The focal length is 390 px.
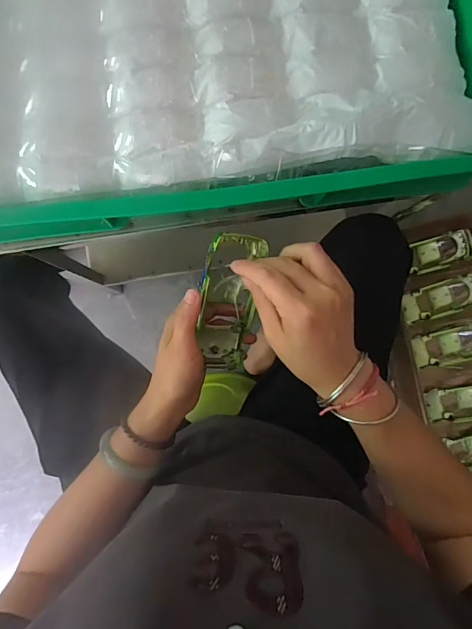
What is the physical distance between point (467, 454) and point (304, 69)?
61.8cm

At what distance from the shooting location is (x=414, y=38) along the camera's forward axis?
36.2cm

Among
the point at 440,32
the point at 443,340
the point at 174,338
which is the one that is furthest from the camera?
the point at 443,340

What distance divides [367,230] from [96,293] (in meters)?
0.59

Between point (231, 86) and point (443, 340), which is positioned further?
point (443, 340)

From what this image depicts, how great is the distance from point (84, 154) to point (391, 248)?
0.40m

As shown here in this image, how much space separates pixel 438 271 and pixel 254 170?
0.44m

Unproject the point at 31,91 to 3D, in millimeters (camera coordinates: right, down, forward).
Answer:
(-190, -207, 345)

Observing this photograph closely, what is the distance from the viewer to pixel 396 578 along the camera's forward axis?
25.4 centimetres

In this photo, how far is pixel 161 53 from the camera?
1.147 feet

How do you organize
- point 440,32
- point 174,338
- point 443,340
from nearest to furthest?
point 174,338
point 440,32
point 443,340

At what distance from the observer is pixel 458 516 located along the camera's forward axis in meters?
0.34

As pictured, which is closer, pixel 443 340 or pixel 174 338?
pixel 174 338

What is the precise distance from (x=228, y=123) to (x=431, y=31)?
0.21 meters

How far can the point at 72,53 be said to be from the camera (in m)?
0.35

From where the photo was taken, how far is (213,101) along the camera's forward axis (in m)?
0.35

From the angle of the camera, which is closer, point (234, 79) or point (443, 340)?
point (234, 79)

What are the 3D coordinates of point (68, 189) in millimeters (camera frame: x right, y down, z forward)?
(-150, -113, 338)

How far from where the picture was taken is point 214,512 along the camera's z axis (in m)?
0.28

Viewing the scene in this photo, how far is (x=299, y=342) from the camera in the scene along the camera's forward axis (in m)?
0.29

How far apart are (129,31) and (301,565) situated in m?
0.45

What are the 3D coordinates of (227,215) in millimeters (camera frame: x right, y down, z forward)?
(-10, -107, 419)

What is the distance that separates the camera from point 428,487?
0.34 m
